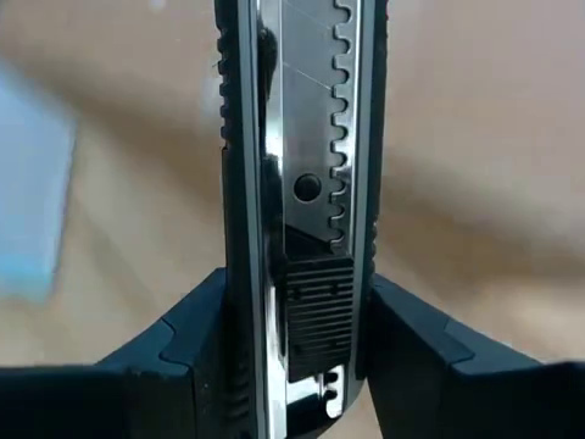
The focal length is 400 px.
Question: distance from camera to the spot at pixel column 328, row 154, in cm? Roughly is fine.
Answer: Roughly 8 cm

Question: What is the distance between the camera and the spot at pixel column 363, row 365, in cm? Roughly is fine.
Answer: Roughly 9 cm

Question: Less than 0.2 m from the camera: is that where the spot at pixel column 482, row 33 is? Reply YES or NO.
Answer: NO

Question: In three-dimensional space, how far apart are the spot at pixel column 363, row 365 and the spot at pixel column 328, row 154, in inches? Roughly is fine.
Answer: Roughly 2 in

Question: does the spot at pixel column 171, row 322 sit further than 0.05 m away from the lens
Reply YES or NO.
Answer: YES

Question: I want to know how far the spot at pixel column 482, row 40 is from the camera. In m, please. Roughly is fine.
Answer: Roughly 0.34 m

